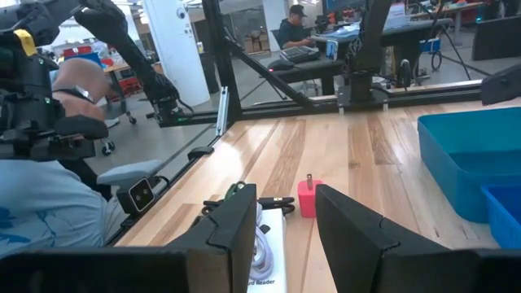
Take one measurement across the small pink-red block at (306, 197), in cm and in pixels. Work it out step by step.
Physical size ≈ 5.5 cm
Endpoints: (303, 216), (311, 176)
Size in the image = √((311 − 303)² + (216 − 176)²) = 41 px
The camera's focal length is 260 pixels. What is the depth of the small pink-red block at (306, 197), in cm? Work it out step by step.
Depth = focal length × physical size / size in the image = 260 × 5.5 / 41 = 34.9 cm
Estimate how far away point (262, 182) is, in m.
0.463
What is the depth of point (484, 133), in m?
0.412
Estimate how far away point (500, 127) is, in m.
0.404
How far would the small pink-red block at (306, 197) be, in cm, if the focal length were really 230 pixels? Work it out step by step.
Depth = focal length × physical size / size in the image = 230 × 5.5 / 41 = 30.9 cm
